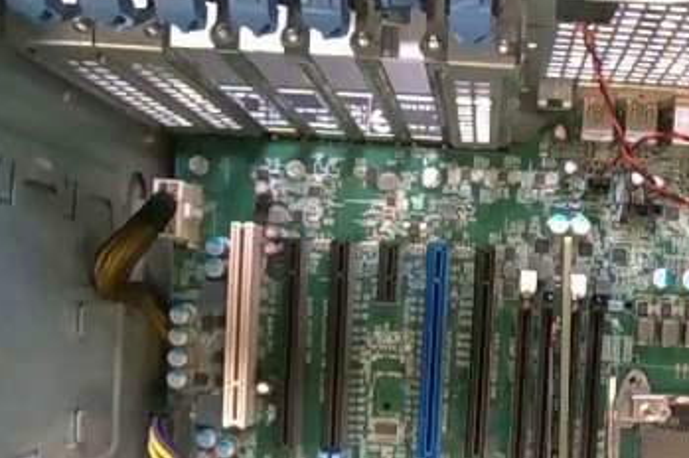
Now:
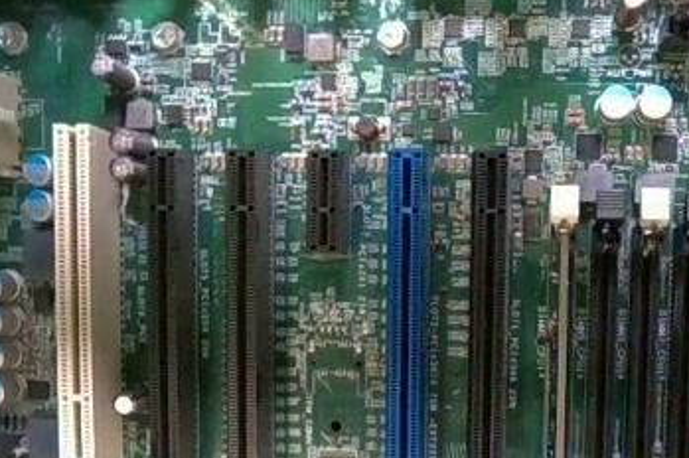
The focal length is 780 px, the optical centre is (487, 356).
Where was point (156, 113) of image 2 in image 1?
[286, 214]
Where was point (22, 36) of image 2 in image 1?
[205, 164]
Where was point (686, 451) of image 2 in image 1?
[593, 425]
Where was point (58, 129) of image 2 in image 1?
[234, 225]
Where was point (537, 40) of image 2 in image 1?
[515, 184]
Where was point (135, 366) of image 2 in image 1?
[264, 365]
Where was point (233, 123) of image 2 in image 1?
[332, 222]
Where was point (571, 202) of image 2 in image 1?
[532, 280]
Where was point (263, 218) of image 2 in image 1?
[350, 280]
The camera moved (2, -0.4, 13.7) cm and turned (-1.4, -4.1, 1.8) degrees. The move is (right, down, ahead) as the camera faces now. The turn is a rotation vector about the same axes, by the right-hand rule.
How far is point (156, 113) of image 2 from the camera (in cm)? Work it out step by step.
In image 1: (286, 214)
Lens distortion: small
With the camera's turn undone = (286, 214) rotated by (1.4, 4.1, -1.8) degrees = (339, 202)
Parallax in x = 339 − 156 = 183 px
Pixels from centre = 339 − 487 = -148 px
Depth = (focal length × move right − pixels from centre × move ahead) ÷ parallax = (780 × 2 − (-148) × 13.7) ÷ 183 = (1560 − (-2027.6)) ÷ 183 = 3587.6 ÷ 183 = 19.6 cm
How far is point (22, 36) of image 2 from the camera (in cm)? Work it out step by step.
In image 1: (205, 164)
Lens distortion: too large to triangulate
Estimated depth ≈ 19.7 cm
